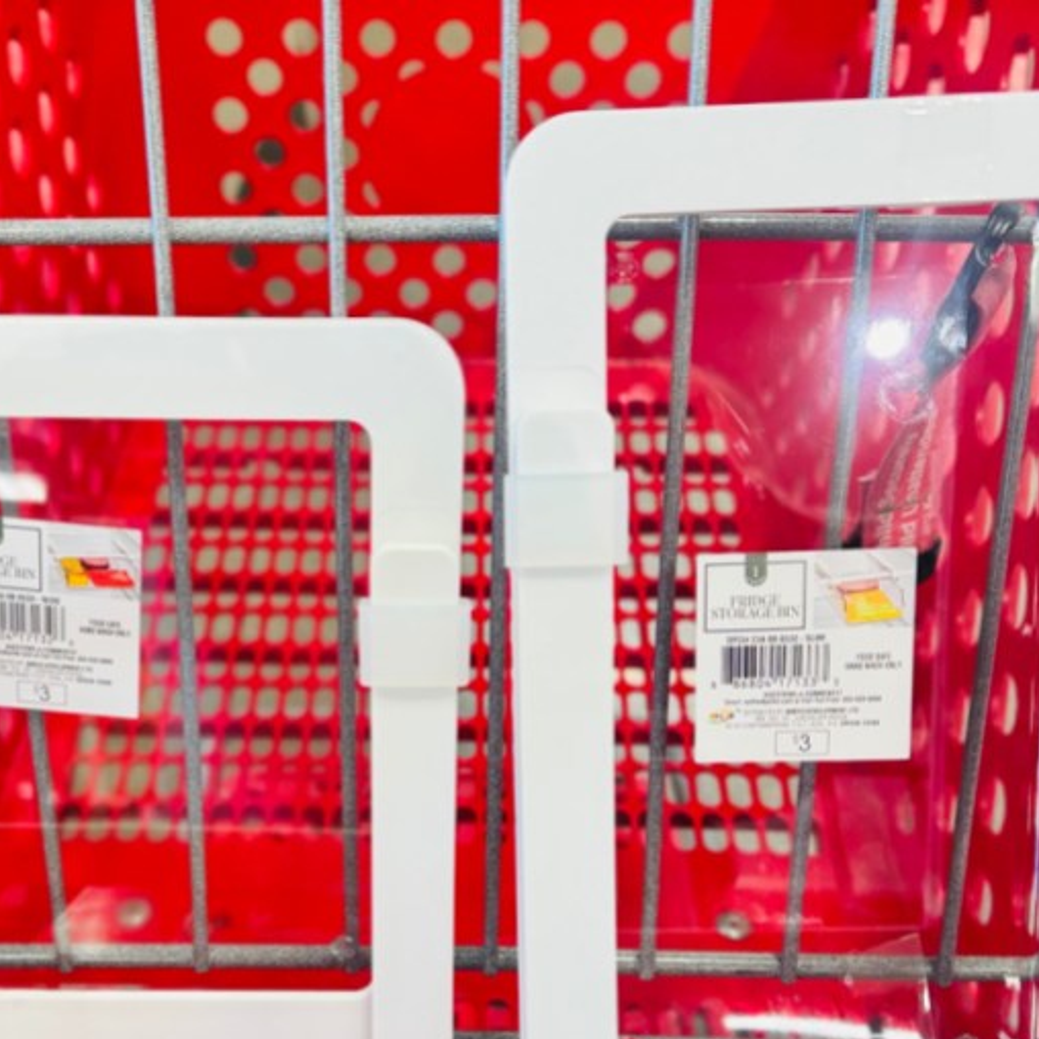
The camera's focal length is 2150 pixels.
The white plastic clip located at column 565, row 495 sits 44.0cm from the camera.
In the comparison between the product label located at column 804, row 655 and the spot at column 150, row 837, the closer to the camera is the product label located at column 804, row 655.
Of the spot at column 716, row 784 and the metal wire bar located at column 358, row 226, the camera is closer to the metal wire bar located at column 358, row 226.
Depth comparison of the spot at column 440, row 534 and the spot at column 919, row 851: the farther is the spot at column 919, row 851.
The product label located at column 804, row 655 and the white plastic clip located at column 565, row 495 sit about 6.9cm from each other.
